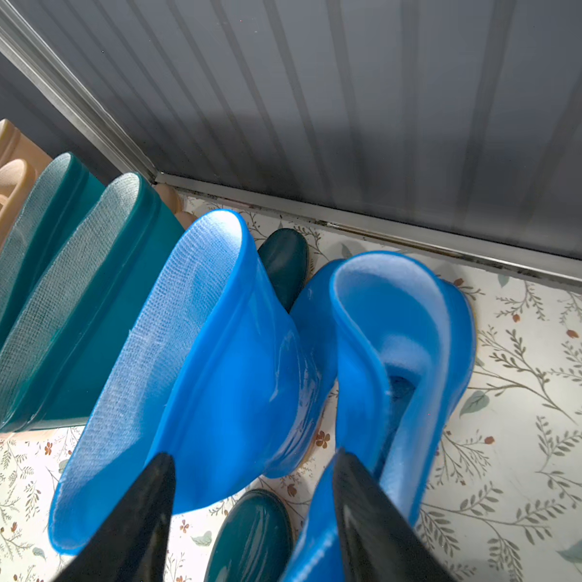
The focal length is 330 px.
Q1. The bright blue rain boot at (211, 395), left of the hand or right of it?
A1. The answer is left.

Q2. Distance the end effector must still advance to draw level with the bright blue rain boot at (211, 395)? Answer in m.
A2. Estimated 0.062 meters.

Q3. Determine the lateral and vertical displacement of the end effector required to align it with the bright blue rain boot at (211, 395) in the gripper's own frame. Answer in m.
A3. The gripper should go 0.024 meters left and 0.032 meters down.

